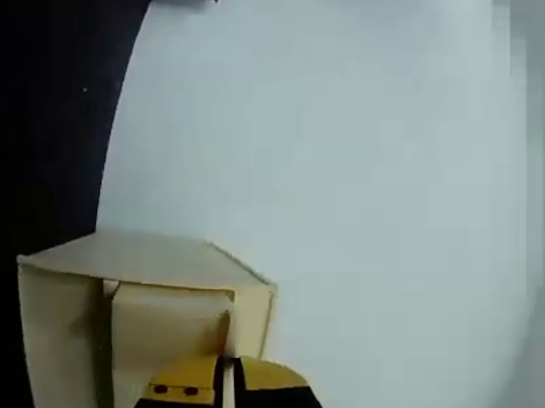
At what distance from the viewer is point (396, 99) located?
476 mm

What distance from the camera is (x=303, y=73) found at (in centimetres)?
40.5

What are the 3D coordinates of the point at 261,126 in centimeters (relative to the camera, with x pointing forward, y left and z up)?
(37.9, 1.3, 10.6)

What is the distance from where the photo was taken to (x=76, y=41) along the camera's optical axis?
13.4cm

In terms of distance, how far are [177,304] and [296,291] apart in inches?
11.54

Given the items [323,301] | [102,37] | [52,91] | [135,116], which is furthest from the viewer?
[323,301]

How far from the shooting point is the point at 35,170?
0.12m

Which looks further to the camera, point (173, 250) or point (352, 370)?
point (352, 370)

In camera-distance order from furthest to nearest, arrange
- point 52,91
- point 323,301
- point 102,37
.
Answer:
point 323,301 > point 102,37 > point 52,91

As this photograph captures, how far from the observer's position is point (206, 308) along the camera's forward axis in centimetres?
12.6

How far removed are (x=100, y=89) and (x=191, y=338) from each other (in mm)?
238

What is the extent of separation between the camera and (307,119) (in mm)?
404

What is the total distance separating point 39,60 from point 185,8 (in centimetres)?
33.0

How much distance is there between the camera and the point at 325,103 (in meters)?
0.42

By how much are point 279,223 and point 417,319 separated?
373 mm

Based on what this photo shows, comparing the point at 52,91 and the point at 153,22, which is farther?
the point at 153,22

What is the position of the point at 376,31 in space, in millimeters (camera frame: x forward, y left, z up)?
(471, -218, 345)

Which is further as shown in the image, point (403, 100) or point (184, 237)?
point (403, 100)

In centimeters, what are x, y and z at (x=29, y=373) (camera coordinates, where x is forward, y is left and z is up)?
(10.0, 14.3, -10.0)

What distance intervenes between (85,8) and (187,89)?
0.712 ft

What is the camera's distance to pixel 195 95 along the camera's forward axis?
34.8cm

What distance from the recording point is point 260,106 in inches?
14.92

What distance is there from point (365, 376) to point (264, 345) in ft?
1.41
